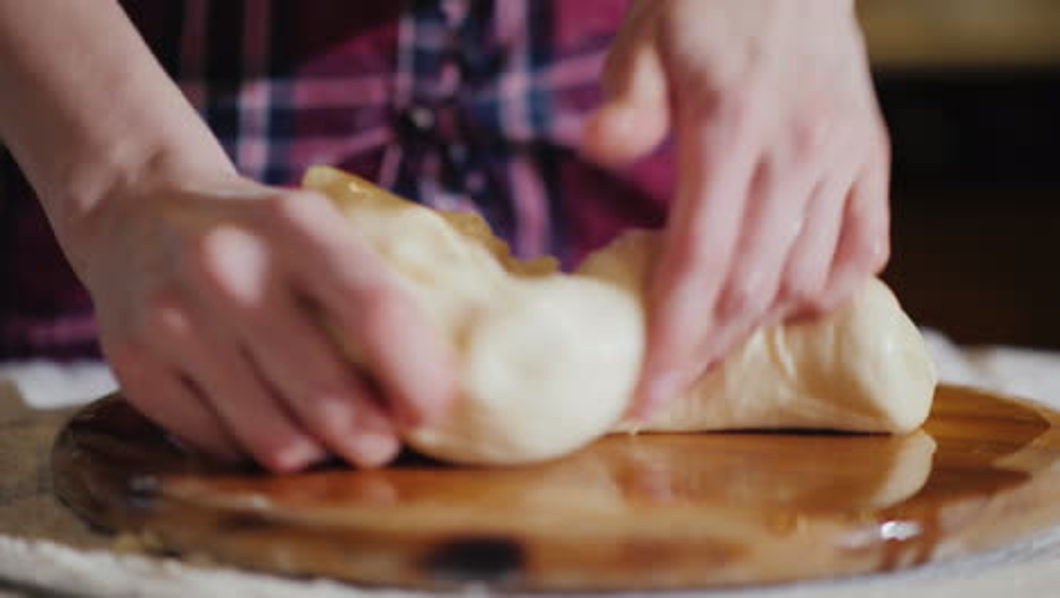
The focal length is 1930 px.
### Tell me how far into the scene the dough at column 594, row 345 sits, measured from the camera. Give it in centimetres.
59.7 cm.

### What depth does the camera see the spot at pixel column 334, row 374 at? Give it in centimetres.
56.5 cm.

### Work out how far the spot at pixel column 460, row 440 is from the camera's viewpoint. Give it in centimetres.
59.2 cm.

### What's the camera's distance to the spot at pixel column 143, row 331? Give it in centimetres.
57.3 cm.

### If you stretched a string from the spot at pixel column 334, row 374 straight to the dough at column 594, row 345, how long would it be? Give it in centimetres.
8.4 cm.

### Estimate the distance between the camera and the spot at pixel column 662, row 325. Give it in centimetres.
60.8 cm.

